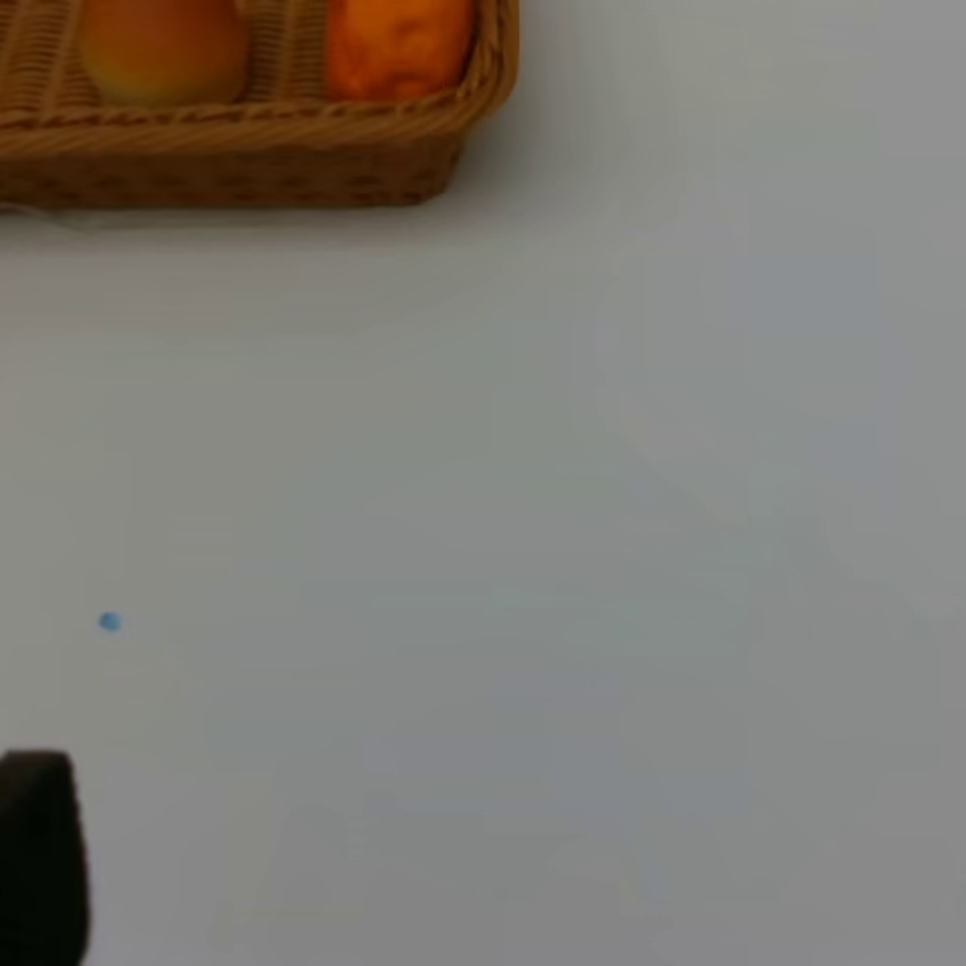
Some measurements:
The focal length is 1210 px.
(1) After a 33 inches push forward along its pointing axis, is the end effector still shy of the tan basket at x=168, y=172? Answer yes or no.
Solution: no
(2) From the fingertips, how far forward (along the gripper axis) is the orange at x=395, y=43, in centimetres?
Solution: 37.3 centimetres ahead.
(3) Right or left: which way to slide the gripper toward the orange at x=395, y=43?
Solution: Pretty sure it's left.
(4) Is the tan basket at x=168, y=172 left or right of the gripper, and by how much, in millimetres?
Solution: Approximately 123 millimetres to the left.
